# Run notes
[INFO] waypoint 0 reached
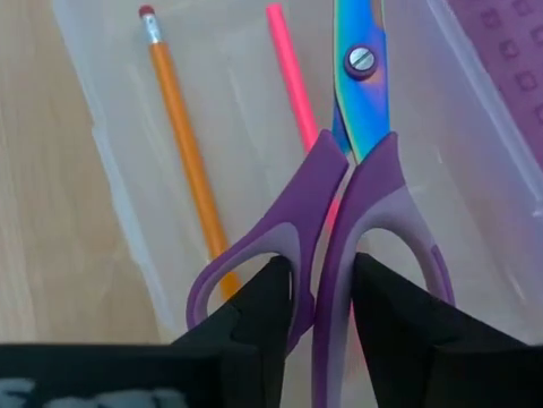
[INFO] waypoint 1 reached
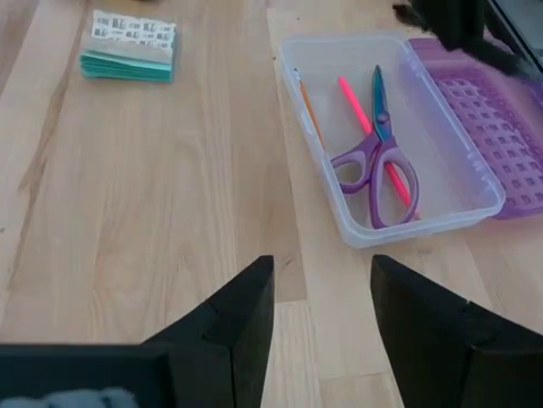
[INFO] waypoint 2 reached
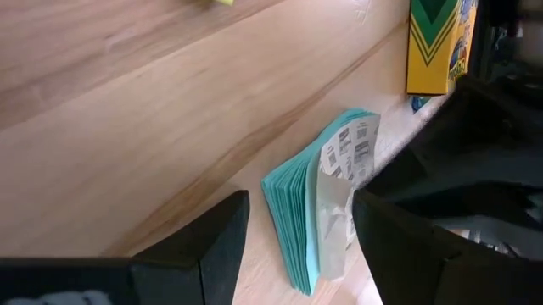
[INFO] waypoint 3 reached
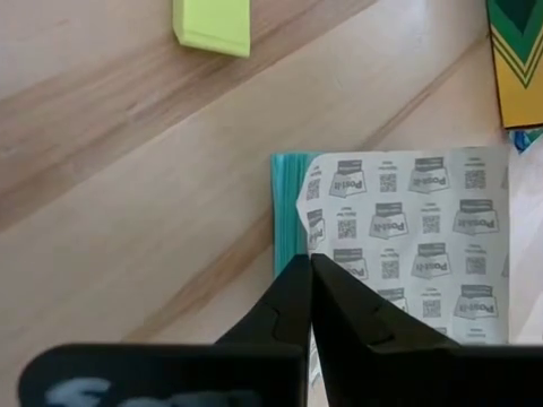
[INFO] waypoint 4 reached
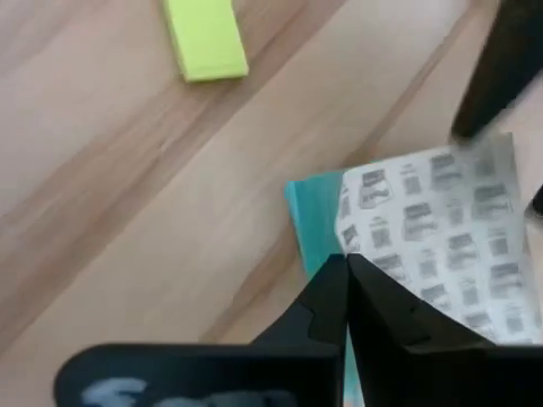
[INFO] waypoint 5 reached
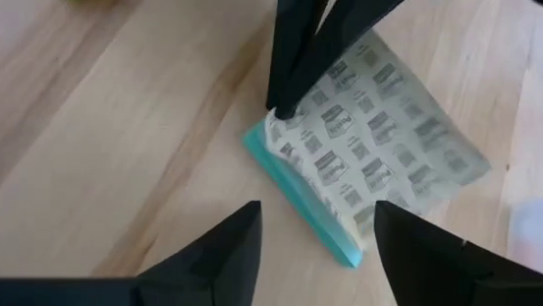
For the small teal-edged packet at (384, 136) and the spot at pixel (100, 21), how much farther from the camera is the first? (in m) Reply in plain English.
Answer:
My estimate is 0.024 m.
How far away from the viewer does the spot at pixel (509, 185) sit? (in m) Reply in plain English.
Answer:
Roughly 0.212 m.
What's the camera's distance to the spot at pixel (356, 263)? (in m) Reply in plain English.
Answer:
About 0.141 m.
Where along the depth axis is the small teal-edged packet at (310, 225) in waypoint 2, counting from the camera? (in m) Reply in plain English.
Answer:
It's about 0.123 m away.
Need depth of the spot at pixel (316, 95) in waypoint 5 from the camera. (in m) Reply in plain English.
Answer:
Close to 0.139 m.
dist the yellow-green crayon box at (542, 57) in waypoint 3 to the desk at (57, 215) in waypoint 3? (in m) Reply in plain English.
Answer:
They're about 0.223 m apart.
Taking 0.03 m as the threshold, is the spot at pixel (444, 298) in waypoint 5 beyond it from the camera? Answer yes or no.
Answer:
yes
